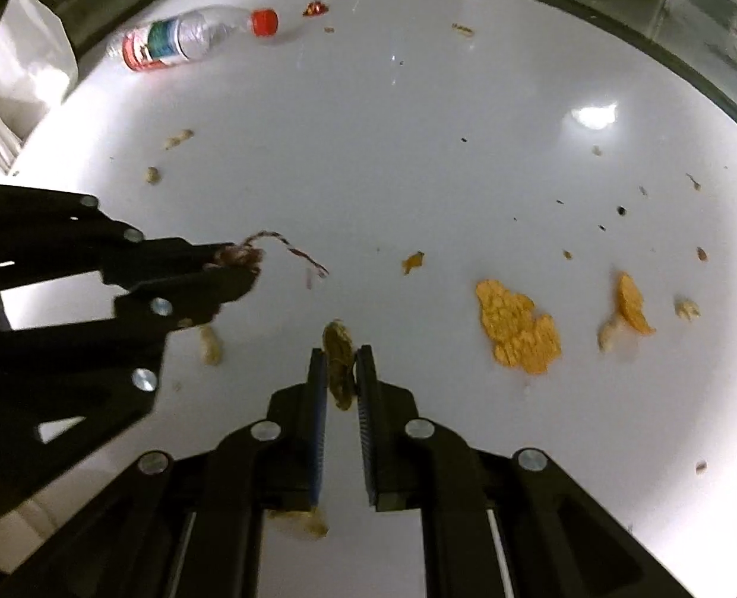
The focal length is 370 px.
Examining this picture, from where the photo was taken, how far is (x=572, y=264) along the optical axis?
212 millimetres

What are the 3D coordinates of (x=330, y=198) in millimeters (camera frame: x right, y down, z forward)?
(-25, -68, 236)

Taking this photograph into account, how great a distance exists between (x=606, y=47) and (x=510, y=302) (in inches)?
15.80

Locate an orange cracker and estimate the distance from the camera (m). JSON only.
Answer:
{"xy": [518, 326], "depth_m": 0.199}

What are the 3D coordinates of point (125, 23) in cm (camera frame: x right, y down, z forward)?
(-43.5, -49.8, 39.6)

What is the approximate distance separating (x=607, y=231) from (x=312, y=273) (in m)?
0.21

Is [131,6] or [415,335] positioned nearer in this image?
[415,335]

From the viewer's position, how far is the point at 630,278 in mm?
202

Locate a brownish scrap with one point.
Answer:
[340,362]

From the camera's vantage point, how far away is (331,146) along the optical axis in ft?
0.82

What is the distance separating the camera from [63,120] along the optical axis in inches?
11.93

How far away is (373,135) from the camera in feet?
0.83

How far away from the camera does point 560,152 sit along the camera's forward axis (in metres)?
0.24

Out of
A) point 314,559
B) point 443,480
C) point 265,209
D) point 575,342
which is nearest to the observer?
point 443,480

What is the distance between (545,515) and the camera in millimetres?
54

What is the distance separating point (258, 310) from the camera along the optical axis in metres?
0.21

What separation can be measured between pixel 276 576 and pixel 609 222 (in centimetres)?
31.8

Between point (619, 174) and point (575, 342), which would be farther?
point (619, 174)
